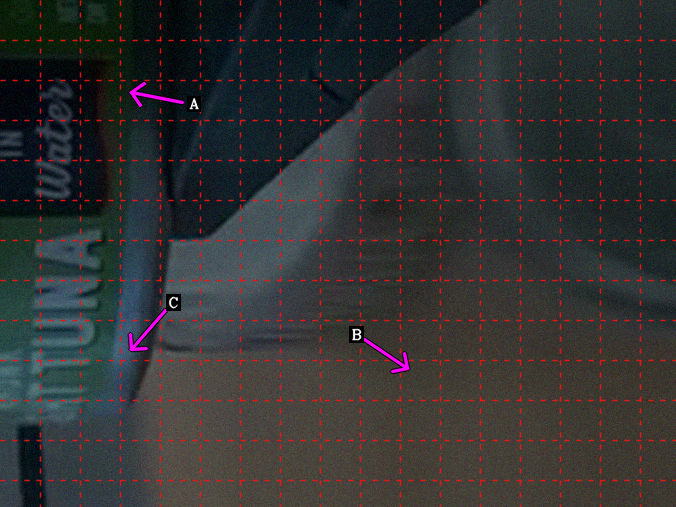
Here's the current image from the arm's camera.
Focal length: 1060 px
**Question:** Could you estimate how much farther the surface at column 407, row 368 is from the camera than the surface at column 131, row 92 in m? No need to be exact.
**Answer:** The distance from the camera to the surface at column 407, row 368 exceeds that to the surface at column 131, row 92 by 0.13 m.

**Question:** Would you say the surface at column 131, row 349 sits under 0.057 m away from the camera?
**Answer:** nope

